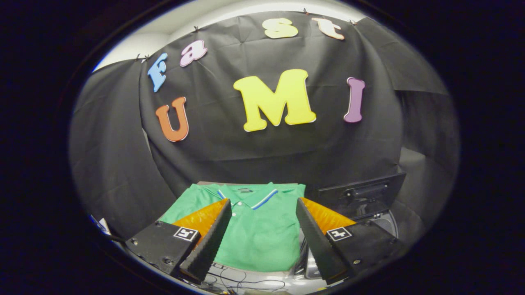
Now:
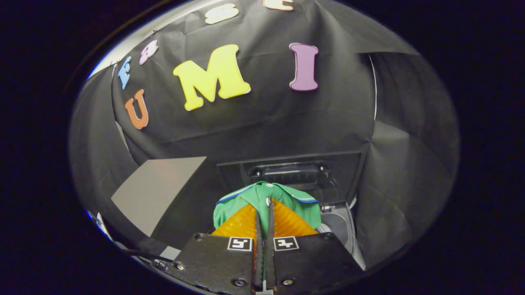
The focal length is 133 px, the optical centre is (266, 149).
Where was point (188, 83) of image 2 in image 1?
[251, 102]
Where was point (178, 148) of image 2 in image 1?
[223, 166]
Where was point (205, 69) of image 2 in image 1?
[273, 90]
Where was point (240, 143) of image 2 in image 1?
[293, 167]
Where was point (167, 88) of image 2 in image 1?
[221, 102]
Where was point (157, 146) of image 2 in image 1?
[192, 163]
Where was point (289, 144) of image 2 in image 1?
[334, 168]
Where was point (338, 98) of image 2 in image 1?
[374, 129]
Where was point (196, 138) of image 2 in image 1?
[249, 158]
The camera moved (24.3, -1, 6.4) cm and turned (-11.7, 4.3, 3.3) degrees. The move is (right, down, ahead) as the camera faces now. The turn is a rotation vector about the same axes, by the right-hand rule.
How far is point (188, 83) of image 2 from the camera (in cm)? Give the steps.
In image 1: (251, 102)
Lens distortion: too large to triangulate
Depth by eye: about 46.5 cm
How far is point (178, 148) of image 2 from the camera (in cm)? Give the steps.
In image 1: (223, 166)
Lens distortion: too large to triangulate
Depth by eye: about 70.8 cm
